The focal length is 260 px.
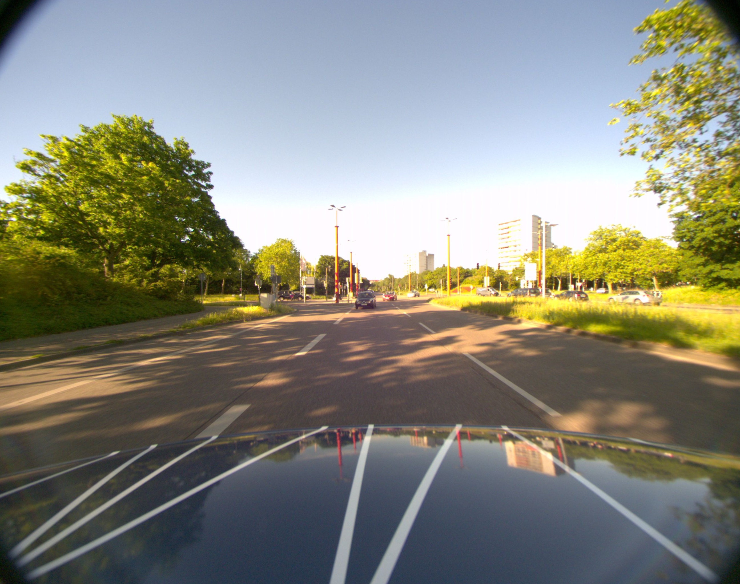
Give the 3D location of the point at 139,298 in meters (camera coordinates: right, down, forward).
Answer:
(-13.19, 0.24, 14.79)

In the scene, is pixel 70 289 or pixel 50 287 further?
pixel 70 289

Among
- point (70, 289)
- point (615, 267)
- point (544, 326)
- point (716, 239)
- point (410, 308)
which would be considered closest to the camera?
point (544, 326)

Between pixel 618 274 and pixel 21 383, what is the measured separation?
76.0 metres

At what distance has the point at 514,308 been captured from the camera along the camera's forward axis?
12457 mm

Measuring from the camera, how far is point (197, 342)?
9.60 metres

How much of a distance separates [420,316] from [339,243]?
21244 mm

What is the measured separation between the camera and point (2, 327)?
27.1 feet

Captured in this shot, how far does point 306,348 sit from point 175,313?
12980 mm

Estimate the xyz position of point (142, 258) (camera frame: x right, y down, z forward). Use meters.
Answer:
(-14.10, -2.25, 15.99)

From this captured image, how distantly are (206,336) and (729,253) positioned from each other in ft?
159

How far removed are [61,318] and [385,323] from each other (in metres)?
13.2

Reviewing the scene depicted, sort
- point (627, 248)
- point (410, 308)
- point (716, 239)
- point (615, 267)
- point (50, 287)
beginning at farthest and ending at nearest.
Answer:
point (627, 248) → point (615, 267) → point (716, 239) → point (410, 308) → point (50, 287)

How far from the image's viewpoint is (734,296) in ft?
82.6

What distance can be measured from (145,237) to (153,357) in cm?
1067

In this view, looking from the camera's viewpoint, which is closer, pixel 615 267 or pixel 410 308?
pixel 410 308

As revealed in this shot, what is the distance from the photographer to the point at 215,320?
1304 centimetres

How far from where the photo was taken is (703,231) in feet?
85.7

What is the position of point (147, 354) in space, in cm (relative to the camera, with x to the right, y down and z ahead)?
(-676, 178, 783)

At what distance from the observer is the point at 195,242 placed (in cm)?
1960

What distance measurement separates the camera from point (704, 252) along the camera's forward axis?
2709cm

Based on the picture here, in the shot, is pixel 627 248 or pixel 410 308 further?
pixel 627 248

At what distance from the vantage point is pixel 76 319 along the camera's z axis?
1049 cm
